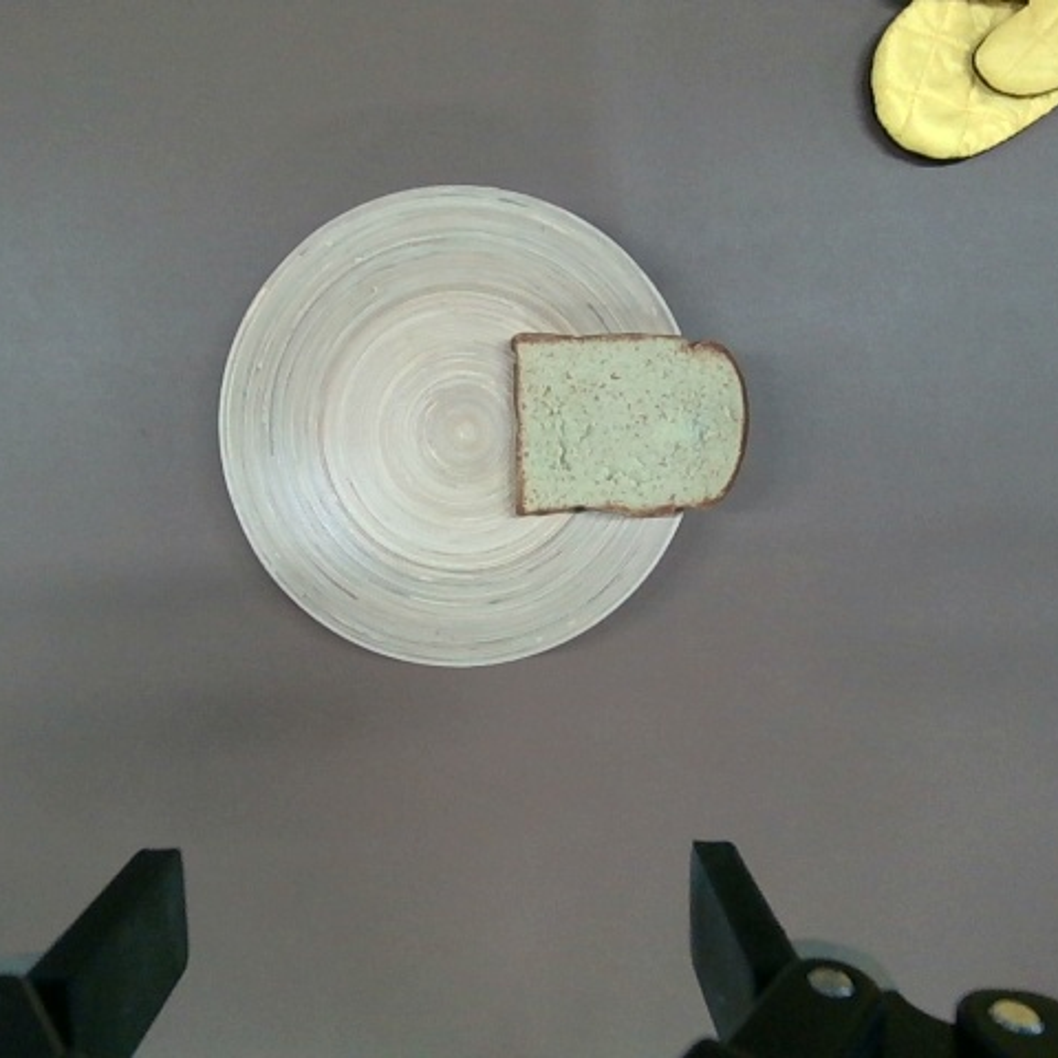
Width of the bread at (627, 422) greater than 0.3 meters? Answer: no
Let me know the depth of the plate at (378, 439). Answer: Depth: 56.6 centimeters.
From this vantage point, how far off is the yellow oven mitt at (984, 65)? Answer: About 50.8 centimeters from the camera.
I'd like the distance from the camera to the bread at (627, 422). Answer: Somewhere near 52.3 centimeters.
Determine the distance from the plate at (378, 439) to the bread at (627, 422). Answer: Around 16.4 centimeters, point to point.
